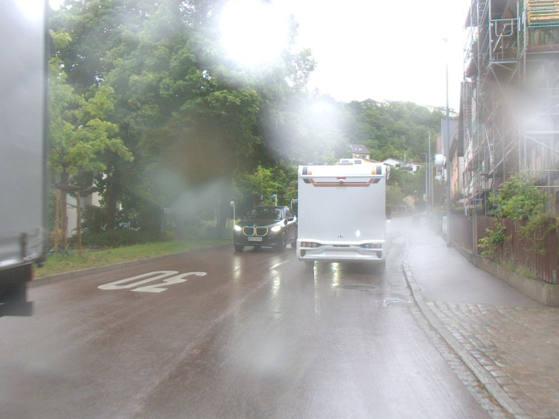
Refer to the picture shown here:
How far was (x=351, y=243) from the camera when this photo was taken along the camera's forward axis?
51.8 feet

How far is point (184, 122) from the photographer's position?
916 inches

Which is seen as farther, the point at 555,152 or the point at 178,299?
the point at 555,152

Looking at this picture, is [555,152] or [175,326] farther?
[555,152]

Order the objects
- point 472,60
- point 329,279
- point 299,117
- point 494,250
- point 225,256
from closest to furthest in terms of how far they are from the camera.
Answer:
point 494,250 → point 329,279 → point 225,256 → point 472,60 → point 299,117

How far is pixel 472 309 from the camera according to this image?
10163 millimetres

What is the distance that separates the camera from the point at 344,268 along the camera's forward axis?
51.8 feet

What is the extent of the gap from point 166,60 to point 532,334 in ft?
61.5

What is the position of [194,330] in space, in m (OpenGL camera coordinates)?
(-1.10, -1.50, -8.44)

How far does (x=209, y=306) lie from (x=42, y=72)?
18.0 ft

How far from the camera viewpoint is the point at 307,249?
1595cm

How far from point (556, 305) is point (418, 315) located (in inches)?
87.9

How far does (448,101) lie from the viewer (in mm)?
26357

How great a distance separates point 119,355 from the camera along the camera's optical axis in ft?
22.0

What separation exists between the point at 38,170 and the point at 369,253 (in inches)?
430

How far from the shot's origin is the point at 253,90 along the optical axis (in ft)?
76.2

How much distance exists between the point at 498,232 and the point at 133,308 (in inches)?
311

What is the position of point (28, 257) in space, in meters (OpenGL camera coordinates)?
(-2.17, -0.39, -5.56)

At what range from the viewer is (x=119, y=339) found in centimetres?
752

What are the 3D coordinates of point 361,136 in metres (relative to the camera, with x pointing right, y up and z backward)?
(1.99, 1.71, -15.83)

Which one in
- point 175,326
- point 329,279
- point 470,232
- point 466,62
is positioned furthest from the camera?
point 466,62

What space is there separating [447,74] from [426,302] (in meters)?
17.5

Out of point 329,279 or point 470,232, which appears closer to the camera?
point 329,279
